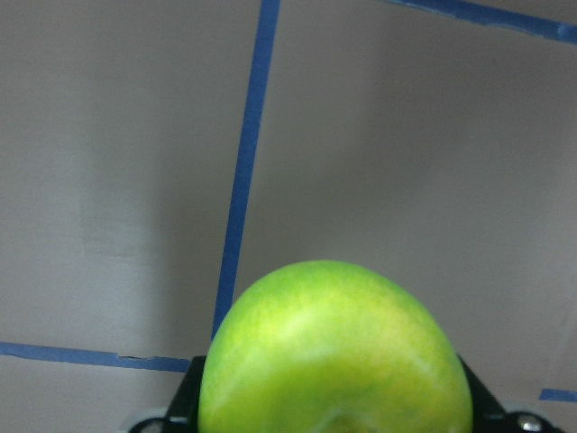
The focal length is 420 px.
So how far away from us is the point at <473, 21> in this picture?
Maybe 23.7 centimetres.
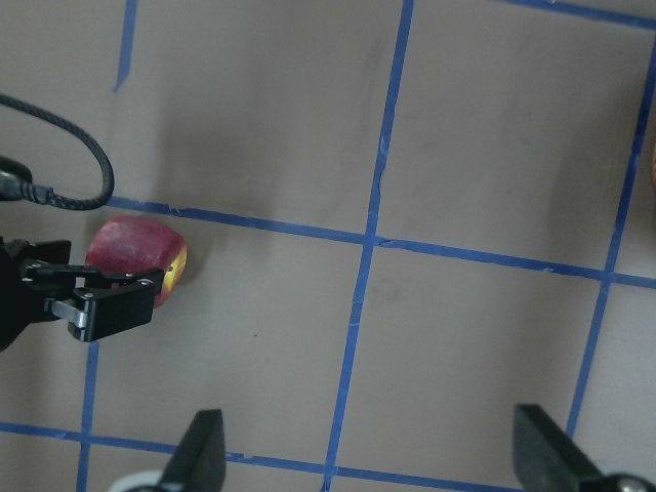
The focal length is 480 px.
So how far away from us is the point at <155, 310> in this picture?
Maybe 46.1 centimetres.
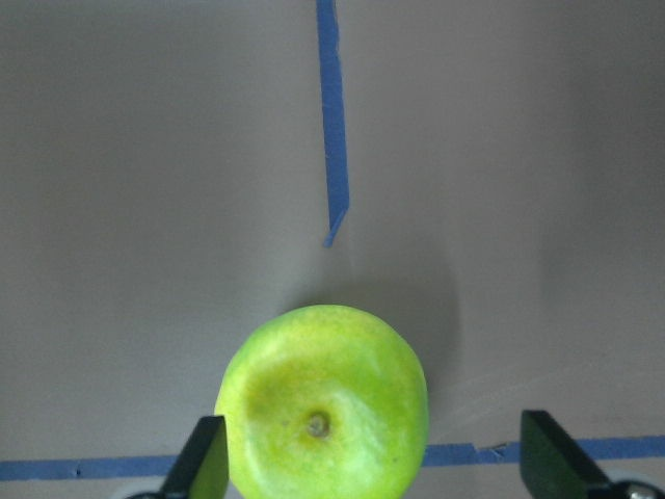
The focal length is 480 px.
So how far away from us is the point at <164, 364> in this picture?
Maybe 23.5 centimetres.
